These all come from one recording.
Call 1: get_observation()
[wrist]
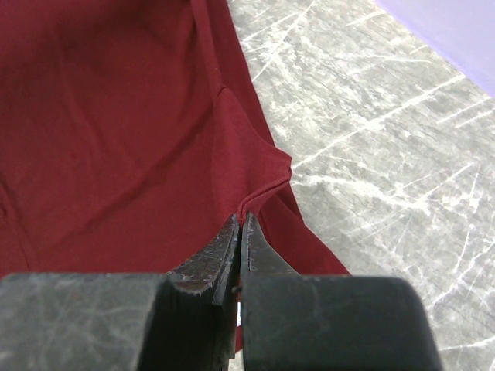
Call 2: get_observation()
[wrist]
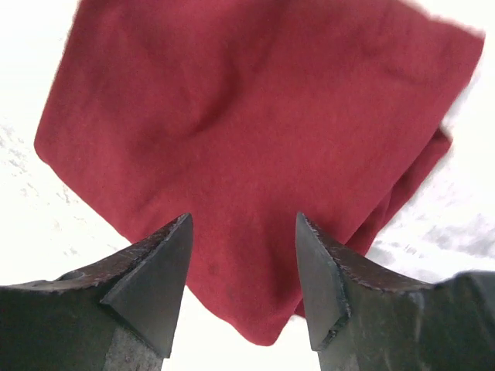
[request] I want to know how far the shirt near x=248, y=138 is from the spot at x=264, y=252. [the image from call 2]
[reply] It's about 7.2 cm.
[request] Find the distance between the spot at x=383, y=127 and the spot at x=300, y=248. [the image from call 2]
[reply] About 8.0 cm.
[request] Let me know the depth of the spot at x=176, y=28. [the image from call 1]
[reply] Depth: 43.0 cm.
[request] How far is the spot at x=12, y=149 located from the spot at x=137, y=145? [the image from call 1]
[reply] 16.0 cm
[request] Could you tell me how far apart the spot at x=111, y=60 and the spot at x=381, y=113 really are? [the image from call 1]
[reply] ~38.0 cm
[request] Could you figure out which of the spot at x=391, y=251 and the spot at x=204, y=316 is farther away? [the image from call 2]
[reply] The spot at x=204, y=316 is further away.
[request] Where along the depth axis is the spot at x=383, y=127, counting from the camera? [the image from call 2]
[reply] Roughly 16.0 cm.
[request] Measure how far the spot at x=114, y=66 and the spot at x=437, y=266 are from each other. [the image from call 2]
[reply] About 24.8 cm.
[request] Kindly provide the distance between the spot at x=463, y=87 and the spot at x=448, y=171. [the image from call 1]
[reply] Looks like 13.1 cm.
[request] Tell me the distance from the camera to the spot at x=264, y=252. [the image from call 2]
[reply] About 19.2 cm from the camera.
